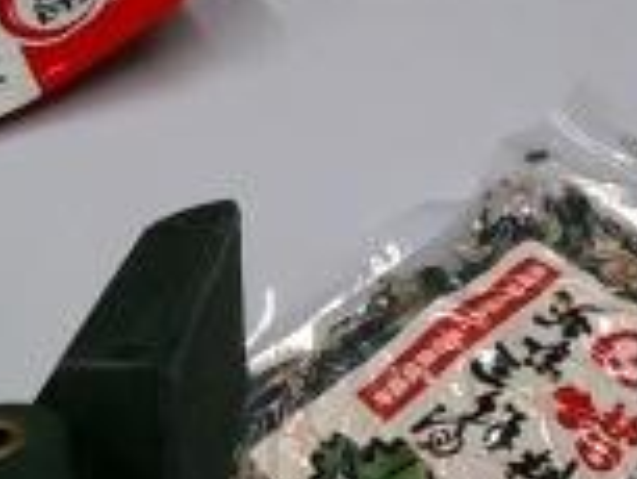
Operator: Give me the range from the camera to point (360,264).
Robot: 31.4 centimeters.
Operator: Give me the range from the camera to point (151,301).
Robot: 8.0 centimeters.
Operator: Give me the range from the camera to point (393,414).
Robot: 25.7 centimeters.
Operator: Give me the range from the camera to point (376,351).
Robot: 27.3 centimeters.
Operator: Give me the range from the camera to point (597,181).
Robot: 32.0 centimeters.
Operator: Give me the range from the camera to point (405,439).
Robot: 25.1 centimeters.
